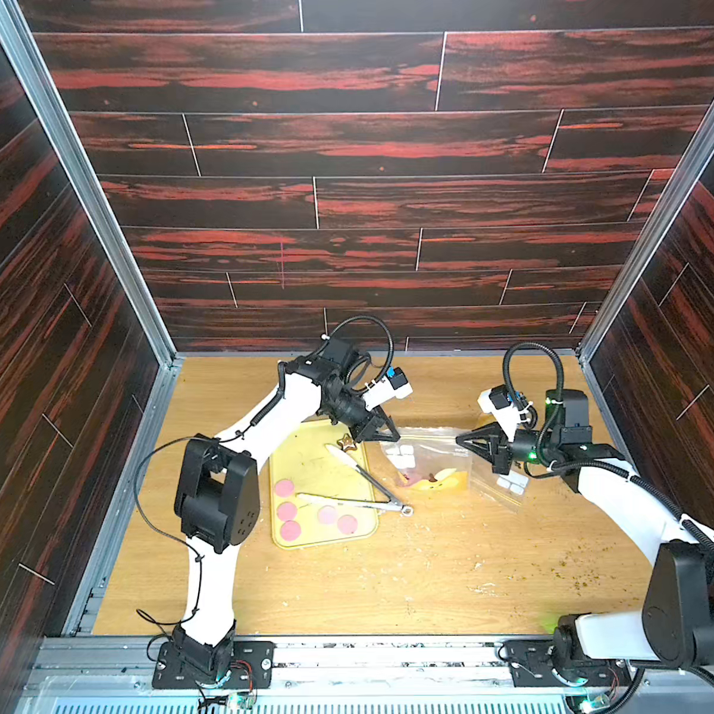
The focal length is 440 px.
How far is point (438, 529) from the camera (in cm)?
90.2
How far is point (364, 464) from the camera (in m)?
0.99
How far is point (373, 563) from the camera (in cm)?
87.5
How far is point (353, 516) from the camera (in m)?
0.92
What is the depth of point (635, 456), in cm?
105.3
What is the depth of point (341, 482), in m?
0.98
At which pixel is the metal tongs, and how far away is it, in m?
(389, 503), 0.912 m
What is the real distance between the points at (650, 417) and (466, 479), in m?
0.46
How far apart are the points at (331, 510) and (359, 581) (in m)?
0.15
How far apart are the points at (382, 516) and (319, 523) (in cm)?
13.4
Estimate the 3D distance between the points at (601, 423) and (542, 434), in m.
0.49
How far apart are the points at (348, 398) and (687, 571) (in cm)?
50.9
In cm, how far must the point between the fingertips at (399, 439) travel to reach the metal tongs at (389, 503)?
15.5
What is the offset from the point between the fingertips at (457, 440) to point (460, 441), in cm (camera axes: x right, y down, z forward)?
0.3, 0.3, -0.5
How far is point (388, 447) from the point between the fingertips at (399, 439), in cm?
2.7
